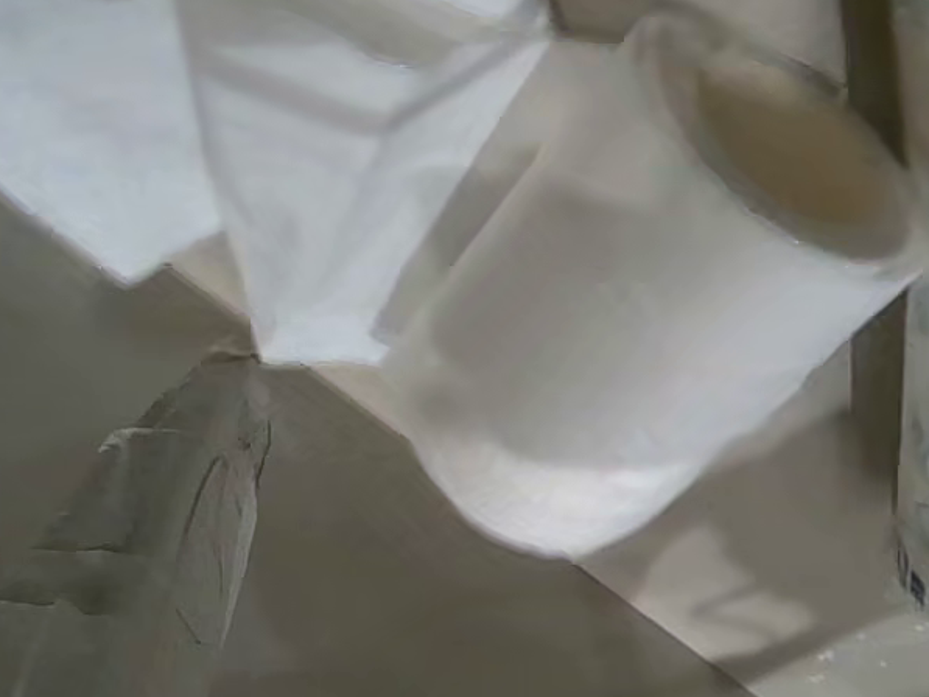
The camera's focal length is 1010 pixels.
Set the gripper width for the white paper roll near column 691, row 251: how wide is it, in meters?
0.065m
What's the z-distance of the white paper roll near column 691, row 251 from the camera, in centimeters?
16.2cm
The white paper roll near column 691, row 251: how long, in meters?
0.109m
